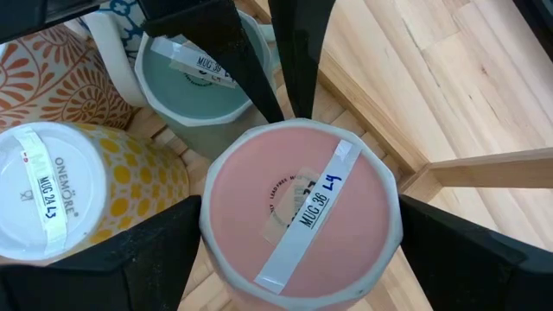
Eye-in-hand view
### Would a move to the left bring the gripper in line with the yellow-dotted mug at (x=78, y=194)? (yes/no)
Yes.

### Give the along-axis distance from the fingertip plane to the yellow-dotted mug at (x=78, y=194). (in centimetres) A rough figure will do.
2 centimetres.

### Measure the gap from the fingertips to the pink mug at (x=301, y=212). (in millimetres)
9 millimetres.

